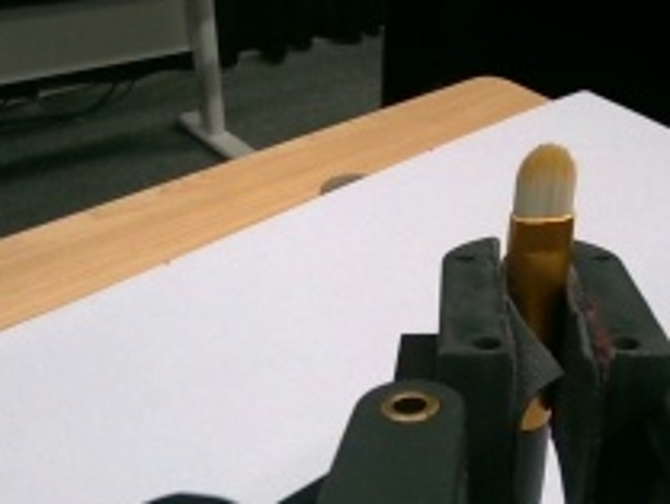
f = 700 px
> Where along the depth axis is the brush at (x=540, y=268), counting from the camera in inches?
3.9
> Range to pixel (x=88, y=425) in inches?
11.7
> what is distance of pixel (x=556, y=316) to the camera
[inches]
4.0
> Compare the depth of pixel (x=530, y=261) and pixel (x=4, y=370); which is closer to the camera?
pixel (x=530, y=261)
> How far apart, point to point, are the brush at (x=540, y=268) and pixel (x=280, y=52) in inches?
88.0
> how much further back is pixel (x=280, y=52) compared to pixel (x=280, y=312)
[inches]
74.2
